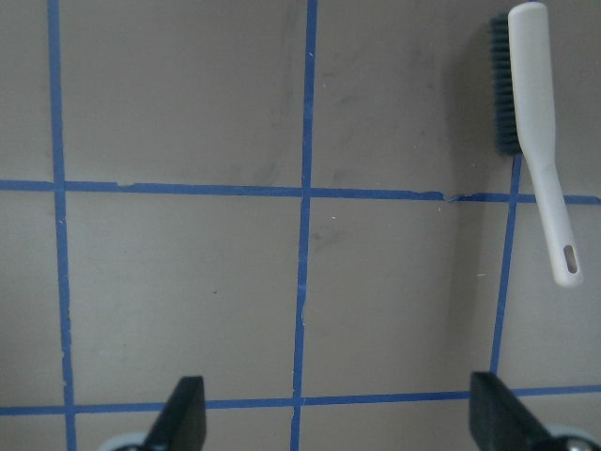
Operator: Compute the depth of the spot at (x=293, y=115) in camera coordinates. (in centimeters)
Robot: About 44.5 cm
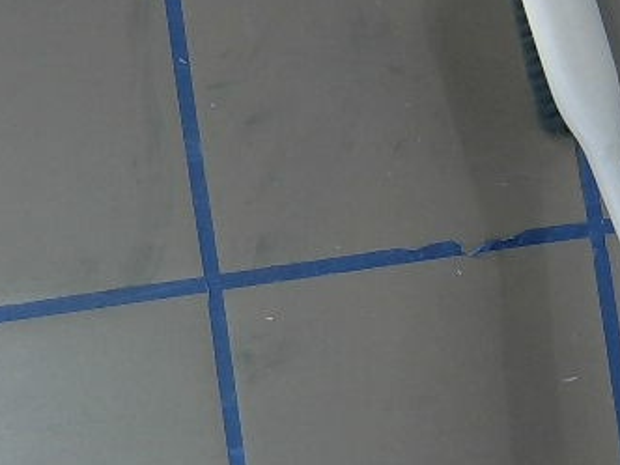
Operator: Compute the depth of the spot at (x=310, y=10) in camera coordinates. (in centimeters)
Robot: About 52.6 cm
